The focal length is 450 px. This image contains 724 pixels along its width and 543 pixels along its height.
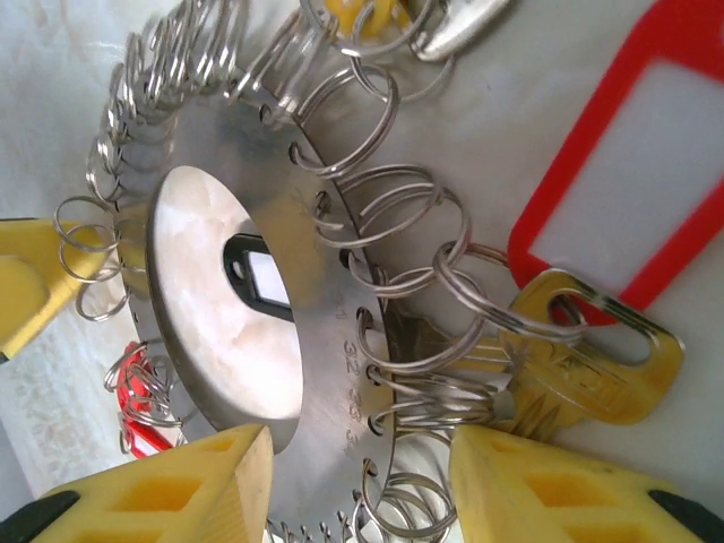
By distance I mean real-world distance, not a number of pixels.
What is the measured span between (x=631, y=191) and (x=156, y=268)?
15.0 centimetres

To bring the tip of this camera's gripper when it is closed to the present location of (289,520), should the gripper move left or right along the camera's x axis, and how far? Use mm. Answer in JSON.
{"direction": "left", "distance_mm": 22}

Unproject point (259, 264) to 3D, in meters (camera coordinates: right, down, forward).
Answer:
(-0.027, -0.003, 0.116)

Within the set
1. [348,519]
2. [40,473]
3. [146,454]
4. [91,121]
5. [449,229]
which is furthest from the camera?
[40,473]

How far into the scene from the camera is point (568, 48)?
0.204 ft

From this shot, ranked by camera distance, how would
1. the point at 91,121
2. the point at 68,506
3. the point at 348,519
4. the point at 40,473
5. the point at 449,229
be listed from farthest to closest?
the point at 40,473 → the point at 91,121 → the point at 348,519 → the point at 449,229 → the point at 68,506

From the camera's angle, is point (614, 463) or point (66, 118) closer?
point (614, 463)

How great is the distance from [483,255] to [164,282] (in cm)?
12.4

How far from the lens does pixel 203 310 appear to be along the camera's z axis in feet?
0.489

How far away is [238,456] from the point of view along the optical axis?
0.075 metres

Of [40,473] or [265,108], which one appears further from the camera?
[40,473]

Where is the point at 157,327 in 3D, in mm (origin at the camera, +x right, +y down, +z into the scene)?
(-76, 19, 164)

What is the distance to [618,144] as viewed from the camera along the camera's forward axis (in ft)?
0.202

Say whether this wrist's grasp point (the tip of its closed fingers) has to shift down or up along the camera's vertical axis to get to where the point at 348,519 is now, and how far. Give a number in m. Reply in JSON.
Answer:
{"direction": "down", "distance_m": 0.024}

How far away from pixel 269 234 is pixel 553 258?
6.1cm

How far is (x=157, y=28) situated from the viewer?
11.7 cm

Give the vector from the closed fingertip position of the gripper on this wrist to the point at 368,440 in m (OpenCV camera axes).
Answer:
(0.001, 0.001, 0.005)

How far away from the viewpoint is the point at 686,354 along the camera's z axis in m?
0.064

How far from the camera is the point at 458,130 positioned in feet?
0.249

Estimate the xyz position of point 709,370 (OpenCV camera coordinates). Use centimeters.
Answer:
(4.9, 1.3, 6.2)

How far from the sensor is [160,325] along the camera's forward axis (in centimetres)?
16.4

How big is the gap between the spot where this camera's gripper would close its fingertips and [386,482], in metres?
0.013

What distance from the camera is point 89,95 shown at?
6.17 inches

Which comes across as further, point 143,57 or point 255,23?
point 143,57

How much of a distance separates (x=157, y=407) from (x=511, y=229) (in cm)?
16.9

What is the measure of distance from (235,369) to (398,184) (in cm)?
9.1

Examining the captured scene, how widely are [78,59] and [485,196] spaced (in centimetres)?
15.7
